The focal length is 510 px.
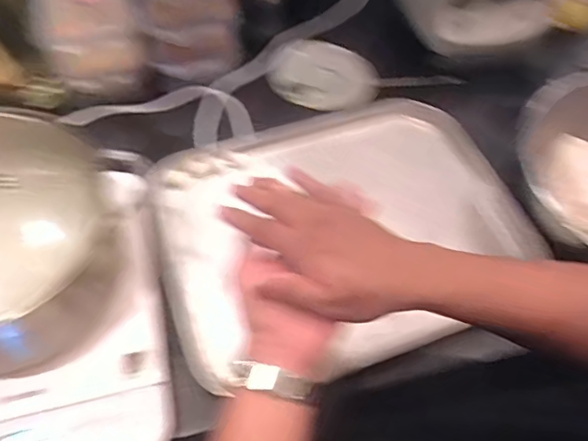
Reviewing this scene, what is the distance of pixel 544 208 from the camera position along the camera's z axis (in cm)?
69.4

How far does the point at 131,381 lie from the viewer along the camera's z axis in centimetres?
55.4

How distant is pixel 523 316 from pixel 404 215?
0.33 metres

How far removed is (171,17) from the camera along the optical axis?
0.72m

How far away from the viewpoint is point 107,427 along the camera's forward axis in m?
0.54

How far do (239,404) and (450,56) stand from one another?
642mm

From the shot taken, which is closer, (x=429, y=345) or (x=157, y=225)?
(x=429, y=345)

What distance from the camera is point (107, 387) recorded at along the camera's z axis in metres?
0.55

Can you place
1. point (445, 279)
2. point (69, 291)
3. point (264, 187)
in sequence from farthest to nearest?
point (69, 291)
point (264, 187)
point (445, 279)

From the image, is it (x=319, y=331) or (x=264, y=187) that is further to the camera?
(x=264, y=187)

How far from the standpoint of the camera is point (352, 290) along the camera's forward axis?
40.1cm

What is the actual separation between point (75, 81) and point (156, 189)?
0.21m

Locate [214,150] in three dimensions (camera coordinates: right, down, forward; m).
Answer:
(-0.113, -0.099, 0.730)

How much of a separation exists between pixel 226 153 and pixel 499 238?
0.39 m

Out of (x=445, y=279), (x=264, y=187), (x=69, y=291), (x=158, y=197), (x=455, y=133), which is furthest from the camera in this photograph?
(x=455, y=133)

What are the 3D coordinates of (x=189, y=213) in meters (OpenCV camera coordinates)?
(-0.143, -0.010, 0.701)

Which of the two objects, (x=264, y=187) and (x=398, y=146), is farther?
(x=398, y=146)

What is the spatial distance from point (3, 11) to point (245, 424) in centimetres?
61.4

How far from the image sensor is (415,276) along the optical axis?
40.9cm

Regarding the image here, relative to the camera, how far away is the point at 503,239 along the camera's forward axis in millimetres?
675

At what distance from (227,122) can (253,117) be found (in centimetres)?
4.3

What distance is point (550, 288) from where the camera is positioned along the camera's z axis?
1.329 ft

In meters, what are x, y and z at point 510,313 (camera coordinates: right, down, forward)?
(0.174, 0.075, 0.407)
